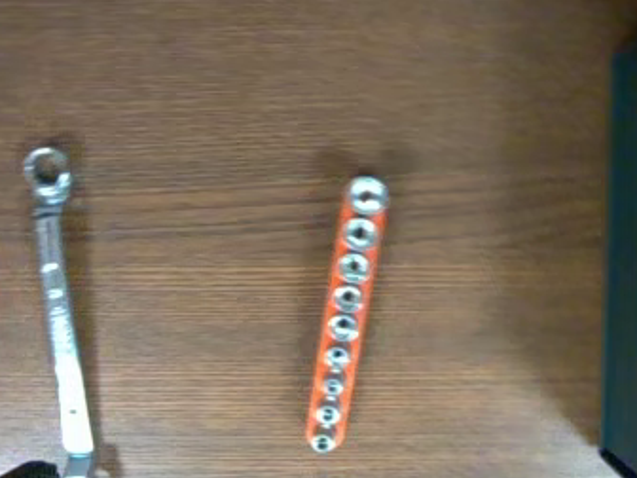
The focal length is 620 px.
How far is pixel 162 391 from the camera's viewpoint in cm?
28.3

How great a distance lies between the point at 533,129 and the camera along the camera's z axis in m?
0.269

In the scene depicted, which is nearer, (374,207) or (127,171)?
(374,207)

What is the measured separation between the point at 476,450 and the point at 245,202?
0.155m

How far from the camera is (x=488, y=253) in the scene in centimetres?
27.2

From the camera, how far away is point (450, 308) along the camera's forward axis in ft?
0.898

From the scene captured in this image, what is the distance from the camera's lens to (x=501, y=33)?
0.269 meters

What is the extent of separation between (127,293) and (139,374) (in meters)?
0.038

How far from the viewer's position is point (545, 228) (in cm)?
27.0

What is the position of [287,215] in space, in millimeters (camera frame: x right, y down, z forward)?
(-13, -10, 277)

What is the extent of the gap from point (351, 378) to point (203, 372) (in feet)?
0.223

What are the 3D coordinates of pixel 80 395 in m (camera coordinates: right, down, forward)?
(-0.106, 0.070, 0.278)

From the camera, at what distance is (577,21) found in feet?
0.876

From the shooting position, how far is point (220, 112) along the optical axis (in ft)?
0.911

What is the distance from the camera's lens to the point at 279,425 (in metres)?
0.280

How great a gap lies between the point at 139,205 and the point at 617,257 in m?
0.212

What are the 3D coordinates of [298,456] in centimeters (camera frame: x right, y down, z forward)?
(-0.9, 10.0, 28.0)

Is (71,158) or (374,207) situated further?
(71,158)

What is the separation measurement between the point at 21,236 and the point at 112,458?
109 mm

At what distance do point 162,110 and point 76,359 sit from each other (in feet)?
0.382
